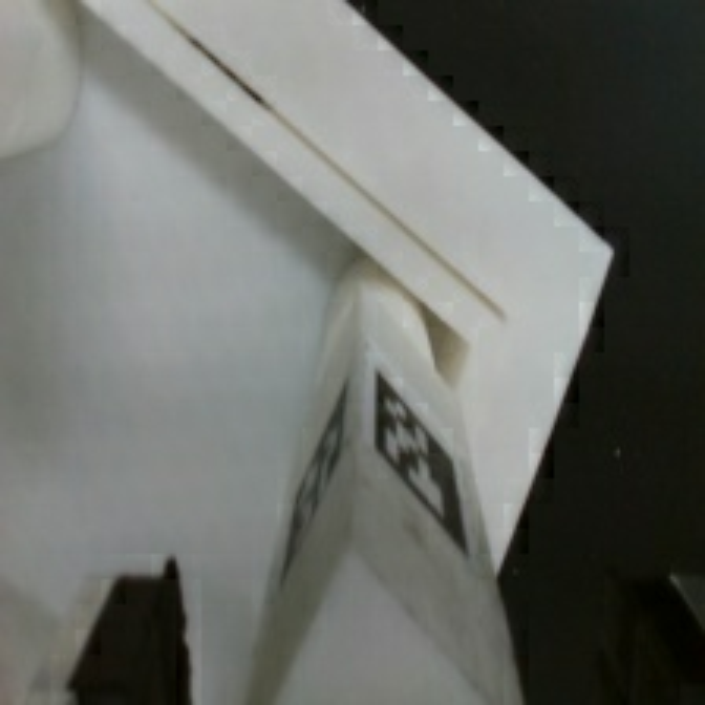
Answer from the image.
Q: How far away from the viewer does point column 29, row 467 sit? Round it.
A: Its depth is about 0.17 m.
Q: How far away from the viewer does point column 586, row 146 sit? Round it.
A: Its depth is about 0.15 m.
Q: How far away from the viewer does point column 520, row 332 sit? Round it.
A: Its depth is about 0.13 m.
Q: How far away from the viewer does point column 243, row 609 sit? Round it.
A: Its depth is about 0.18 m.
